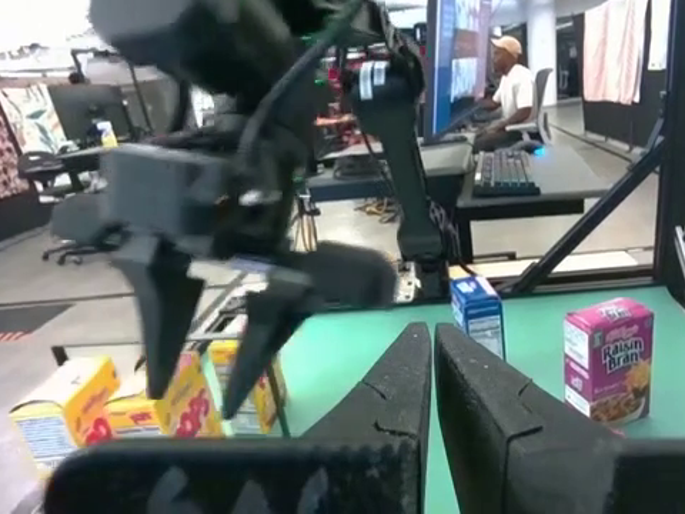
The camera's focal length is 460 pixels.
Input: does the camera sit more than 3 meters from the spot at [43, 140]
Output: Yes.
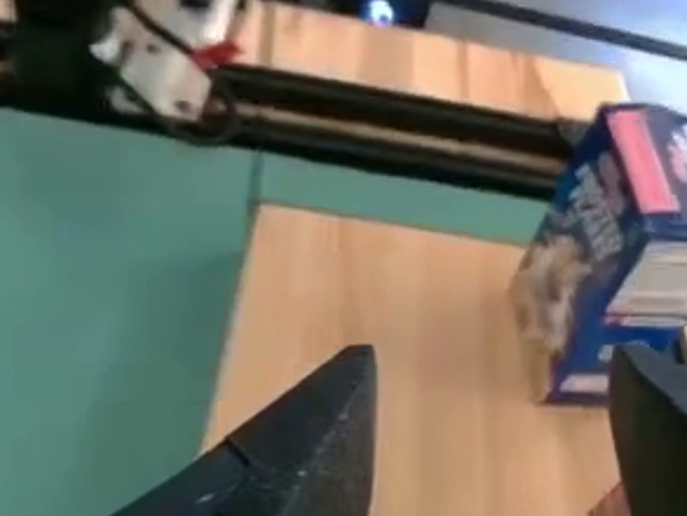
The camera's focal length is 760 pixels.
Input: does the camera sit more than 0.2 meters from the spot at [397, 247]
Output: Yes.
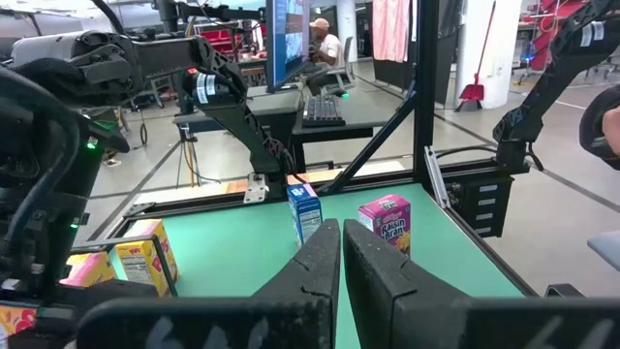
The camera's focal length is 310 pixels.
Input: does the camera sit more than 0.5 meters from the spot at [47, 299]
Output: No.
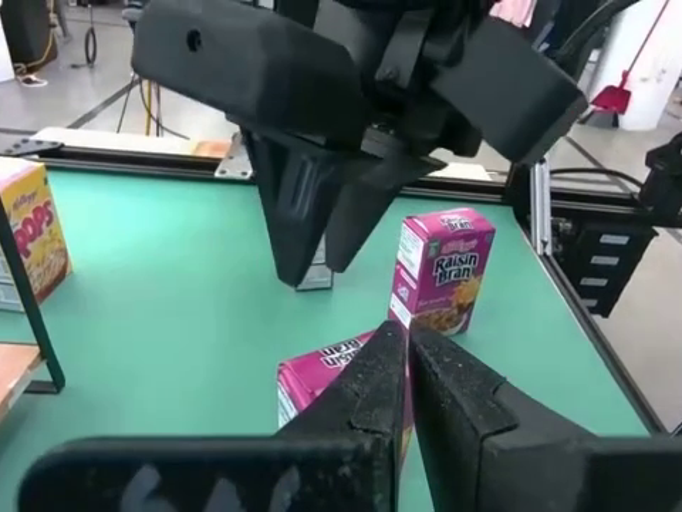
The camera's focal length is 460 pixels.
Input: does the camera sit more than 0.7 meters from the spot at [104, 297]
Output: No.
